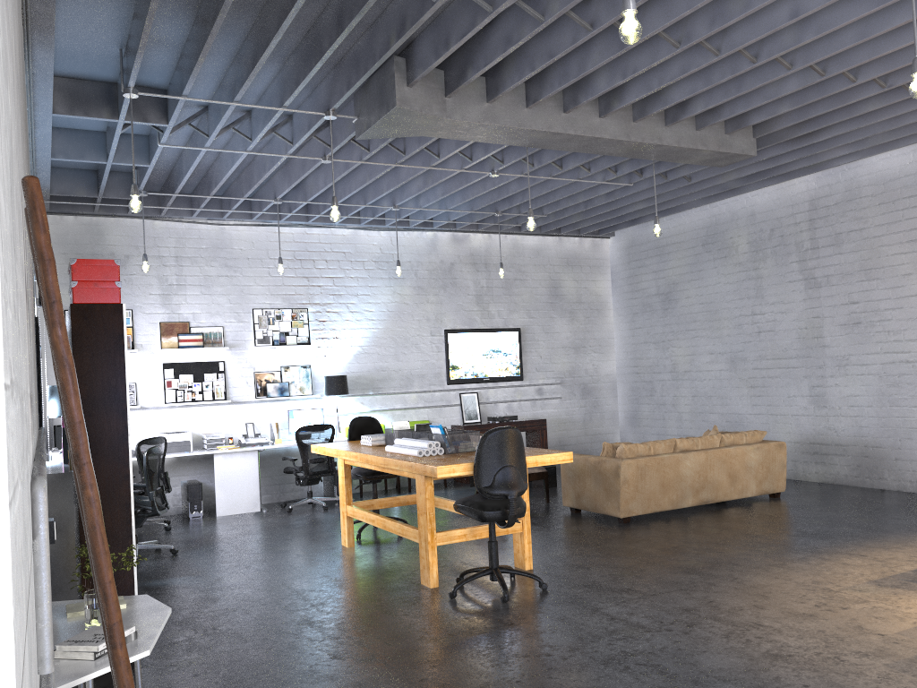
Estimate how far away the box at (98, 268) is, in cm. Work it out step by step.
Edge pixels: (70, 269), (120, 269)
Real span ~ 29.3 cm
Span in the image = 120 - 70 = 50 px
Focal length ~ 790 px
Depth = focal length * real span / span in the image = 790 * 29.3 / 50 = 462.9 cm
